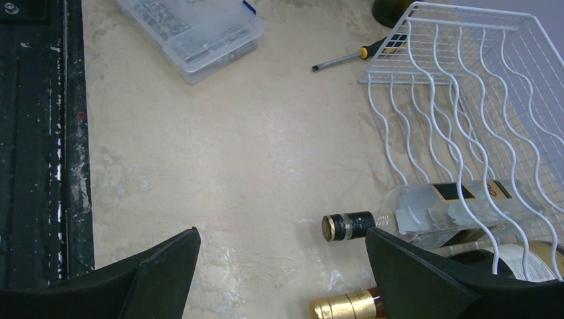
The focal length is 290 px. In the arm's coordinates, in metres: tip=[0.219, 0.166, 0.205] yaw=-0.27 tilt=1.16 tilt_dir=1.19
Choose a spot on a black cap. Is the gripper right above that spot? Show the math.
Black cap: at (358, 224)
Going straight down, the gripper lands at: (239, 264)
Error right in the picture ≈ 0.118 m
Error up in the picture ≈ 0.037 m
Picture right, in the arm's axes = (cos(yaw), sin(yaw)) = (cos(-0.27), sin(-0.27)) = (0.964, -0.267)
Picture up, in the arm's axes = (-sin(yaw), cos(yaw)) = (0.267, 0.964)
Move = error right × picture right + error up × picture up = 0.118 × (0.964, -0.267) + 0.037 × (0.267, 0.964) = (0.124, 0.004) m
Goal = tip + move = (0.219, 0.166) + (0.124, 0.004) = (0.343, 0.170) m
Distance to move = √(0.124² + 0.004²) = 0.124 m
Lined up (within 0.02 m)? 0.124 ≥ 0.02, so no
